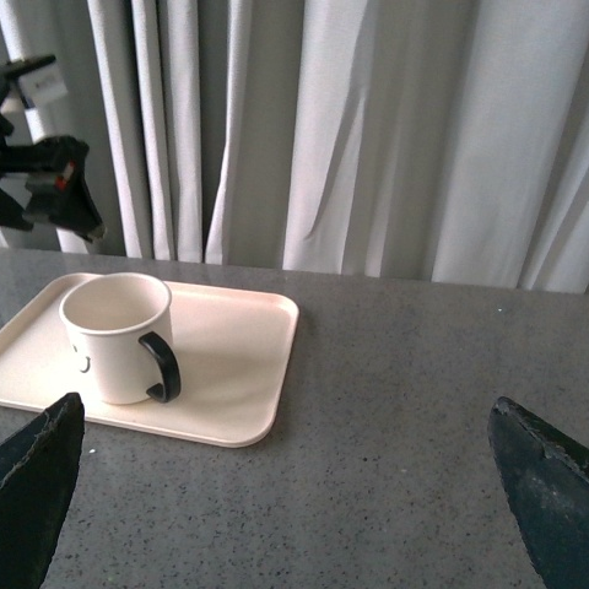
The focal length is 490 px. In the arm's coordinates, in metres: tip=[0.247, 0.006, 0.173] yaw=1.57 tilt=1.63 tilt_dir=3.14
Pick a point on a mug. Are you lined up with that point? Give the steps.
Mug: at (114, 313)
Where the gripper would land if it went straight down: below the picture
Offset right in the picture ≈ -0.136 m
Offset up in the picture ≈ 0.322 m
Picture right, in the arm's axes = (cos(yaw), sin(yaw)) = (cos(1.57), sin(1.57)) = (0.001, 1.000)
Picture up, in the arm's axes = (-sin(yaw), cos(yaw)) = (-1.000, 0.001)
Move = offset right × picture right + offset up × picture up = -0.136 × (0.001, 1.000) + 0.322 × (-1.000, 0.001) = (-0.322, -0.136) m
New position = tip + move = (0.247, 0.006) + (-0.322, -0.136) = (-0.075, -0.130) m
Length of the move = √((-0.322)² + (-0.136)²) = 0.350 m
Lined up (within 0.02 m)? 0.350 ≥ 0.02, so no
